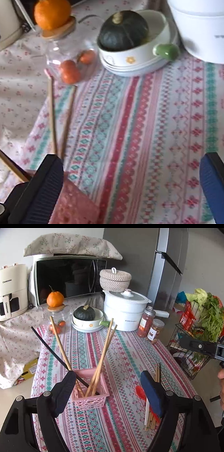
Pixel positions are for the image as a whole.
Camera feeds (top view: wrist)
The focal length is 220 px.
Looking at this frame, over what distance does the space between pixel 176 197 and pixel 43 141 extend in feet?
0.935

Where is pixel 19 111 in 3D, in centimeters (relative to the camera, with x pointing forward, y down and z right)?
(81.1, 0.3, -30.2)

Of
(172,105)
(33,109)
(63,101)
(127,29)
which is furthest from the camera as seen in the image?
(33,109)

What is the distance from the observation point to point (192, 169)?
13.49 inches

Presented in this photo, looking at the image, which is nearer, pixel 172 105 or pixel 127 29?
pixel 172 105

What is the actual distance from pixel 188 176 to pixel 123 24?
30.7 centimetres

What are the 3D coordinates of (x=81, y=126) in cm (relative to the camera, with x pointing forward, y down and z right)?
(48.4, 2.6, -5.8)

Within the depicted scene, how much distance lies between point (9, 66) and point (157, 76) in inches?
17.81

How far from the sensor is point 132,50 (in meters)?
0.461

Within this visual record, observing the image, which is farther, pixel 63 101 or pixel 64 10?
pixel 63 101

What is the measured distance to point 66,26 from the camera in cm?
52.3

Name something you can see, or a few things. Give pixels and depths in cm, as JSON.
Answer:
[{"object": "basket", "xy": [75, 219], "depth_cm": 30.0}]

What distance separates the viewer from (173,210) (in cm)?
31.3

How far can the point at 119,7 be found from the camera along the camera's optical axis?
0.686m

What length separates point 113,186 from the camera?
0.374 metres

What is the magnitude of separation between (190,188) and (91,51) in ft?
1.347

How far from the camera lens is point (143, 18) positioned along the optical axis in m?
0.527

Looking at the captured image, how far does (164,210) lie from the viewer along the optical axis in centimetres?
31.8
